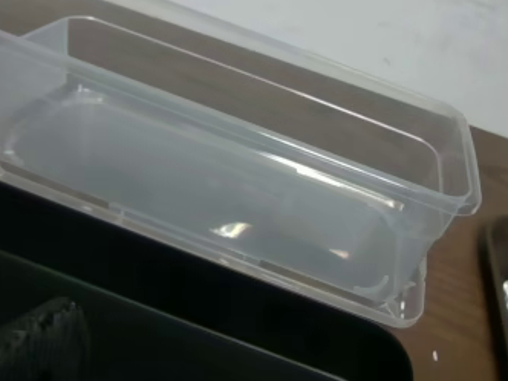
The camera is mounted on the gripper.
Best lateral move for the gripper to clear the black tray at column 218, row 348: right.
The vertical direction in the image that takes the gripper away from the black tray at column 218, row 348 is up.
